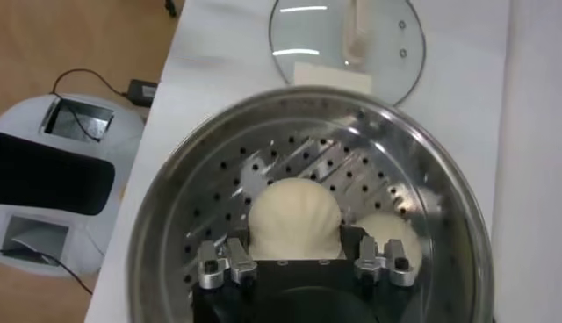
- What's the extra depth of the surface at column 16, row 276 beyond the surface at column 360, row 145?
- Estimated 0.692 m.
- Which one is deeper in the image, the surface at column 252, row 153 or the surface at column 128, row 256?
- My answer is the surface at column 252, row 153.
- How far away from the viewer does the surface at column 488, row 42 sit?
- About 0.540 m from the camera.
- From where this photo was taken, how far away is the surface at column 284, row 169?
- Around 0.308 m.
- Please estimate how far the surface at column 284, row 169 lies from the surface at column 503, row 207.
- Looks like 0.410 m.
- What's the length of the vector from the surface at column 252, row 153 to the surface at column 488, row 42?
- They're about 0.529 m apart.
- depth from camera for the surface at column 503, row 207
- It's roughly 0.479 m from the lens.
